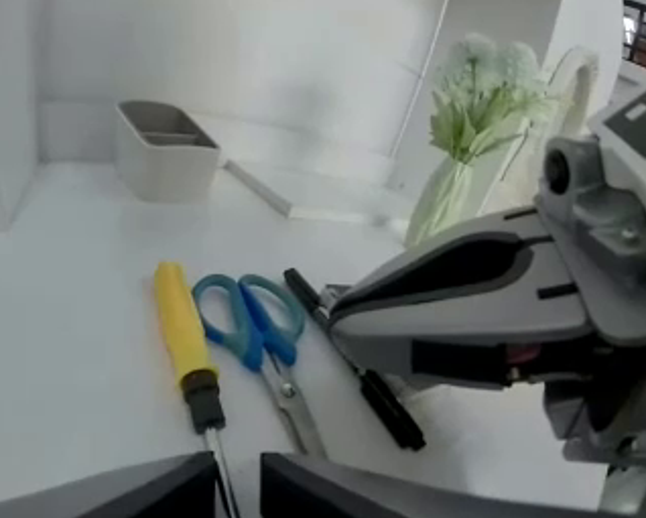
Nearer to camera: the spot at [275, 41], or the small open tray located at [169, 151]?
small open tray located at [169, 151]
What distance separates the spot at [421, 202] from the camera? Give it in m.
0.410
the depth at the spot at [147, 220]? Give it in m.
0.250
